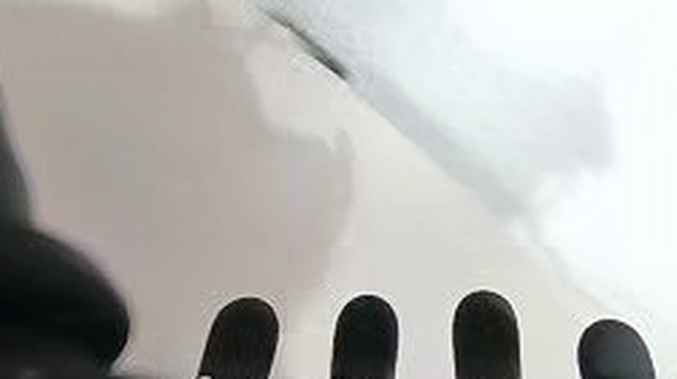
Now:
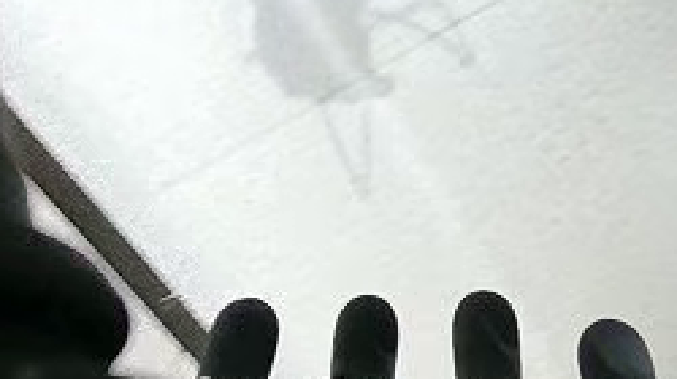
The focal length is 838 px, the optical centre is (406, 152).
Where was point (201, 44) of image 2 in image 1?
[567, 27]
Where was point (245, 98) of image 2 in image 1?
[624, 76]
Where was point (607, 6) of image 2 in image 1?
out of view
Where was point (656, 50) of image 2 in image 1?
out of view
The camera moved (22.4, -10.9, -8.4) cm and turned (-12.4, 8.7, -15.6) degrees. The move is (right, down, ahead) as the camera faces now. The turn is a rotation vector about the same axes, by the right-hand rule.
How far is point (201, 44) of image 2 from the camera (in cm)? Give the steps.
In image 1: (567, 27)
Lens distortion: small
Corrected for the turn = (567, 27) rotated by (12.4, -8.7, 15.6) degrees = (497, -128)
Disparity in x = 497 - 201 = 296 px
Pixels from centre = 497 - 406 = 91 px
Depth = (focal length * move right - pixels from centre * move ahead) / disparity = (838 * 22.4 - 91 * (-8.4)) / 296 = (18771.2 - (-764.4)) / 296 = 19535.6 / 296 = 66.0 cm
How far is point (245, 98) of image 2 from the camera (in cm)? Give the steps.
In image 1: (624, 76)
Lens distortion: small
Corrected for the turn = (624, 76) rotated by (12.4, -8.7, 15.6) degrees = (536, -60)
Disparity in x = 536 - 245 = 291 px
Pixels from centre = 536 - 406 = 130 px
Depth = (focal length * move right - pixels from centre * move ahead) / disparity = (838 * 22.4 - 130 * (-8.4)) / 291 = (18771.2 - (-1092)) / 291 = 19863.2 / 291 = 68.3 cm
